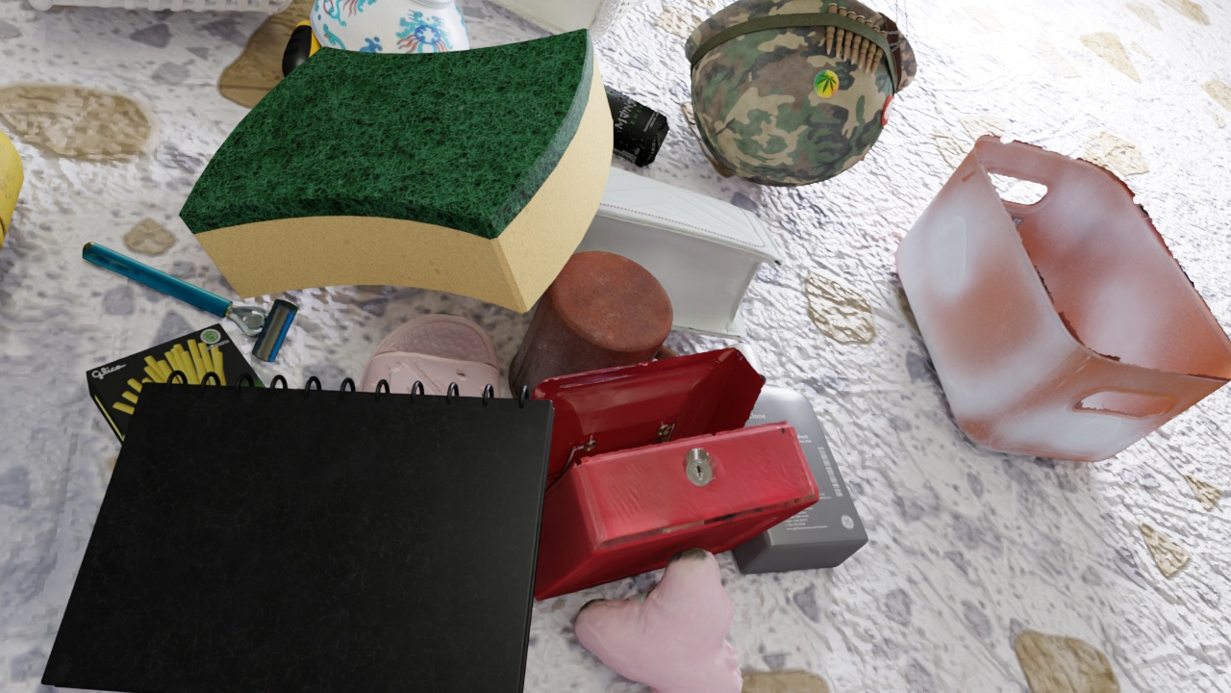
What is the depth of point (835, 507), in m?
0.63
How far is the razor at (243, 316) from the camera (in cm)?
58.2
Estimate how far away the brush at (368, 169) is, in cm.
59.6
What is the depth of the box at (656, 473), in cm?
54.4
